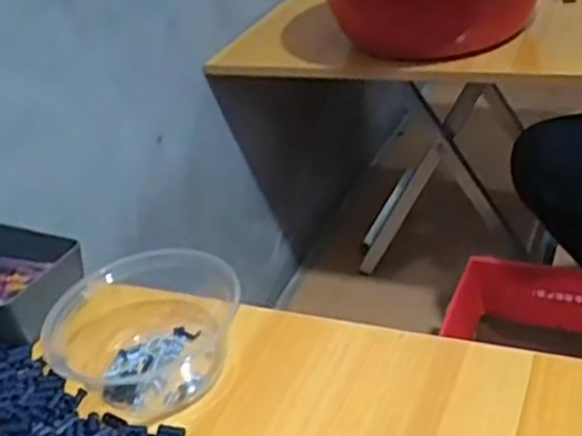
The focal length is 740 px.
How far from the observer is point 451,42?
3.112ft

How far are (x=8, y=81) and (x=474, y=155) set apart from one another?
3.000 ft

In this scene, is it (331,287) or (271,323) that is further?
(331,287)

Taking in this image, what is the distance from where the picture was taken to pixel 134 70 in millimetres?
968

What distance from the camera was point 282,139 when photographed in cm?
152.8

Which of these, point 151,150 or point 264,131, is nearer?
point 151,150

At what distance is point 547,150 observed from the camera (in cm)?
92.0

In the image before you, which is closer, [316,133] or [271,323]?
[271,323]

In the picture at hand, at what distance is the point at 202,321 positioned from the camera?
23.43 inches

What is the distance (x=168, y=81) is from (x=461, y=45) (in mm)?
396

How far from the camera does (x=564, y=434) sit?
44.7 centimetres

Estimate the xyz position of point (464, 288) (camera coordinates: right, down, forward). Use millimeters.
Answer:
(249, 101, 1060)

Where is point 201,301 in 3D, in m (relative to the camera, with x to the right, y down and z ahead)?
(-0.073, 0.068, 0.611)

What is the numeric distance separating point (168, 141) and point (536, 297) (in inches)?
22.15

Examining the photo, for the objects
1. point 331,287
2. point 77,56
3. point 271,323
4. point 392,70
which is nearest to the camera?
point 271,323

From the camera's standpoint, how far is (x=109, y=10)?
0.895 meters

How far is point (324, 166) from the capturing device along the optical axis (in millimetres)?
1579

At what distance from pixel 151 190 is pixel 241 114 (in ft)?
1.552

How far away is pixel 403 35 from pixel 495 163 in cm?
58.6

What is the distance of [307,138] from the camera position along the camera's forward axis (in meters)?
1.542

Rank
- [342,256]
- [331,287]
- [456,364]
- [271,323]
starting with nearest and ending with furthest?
[456,364]
[271,323]
[331,287]
[342,256]

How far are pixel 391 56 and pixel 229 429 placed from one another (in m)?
0.637

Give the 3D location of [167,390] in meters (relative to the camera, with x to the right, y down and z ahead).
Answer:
(-0.087, 0.121, 0.531)
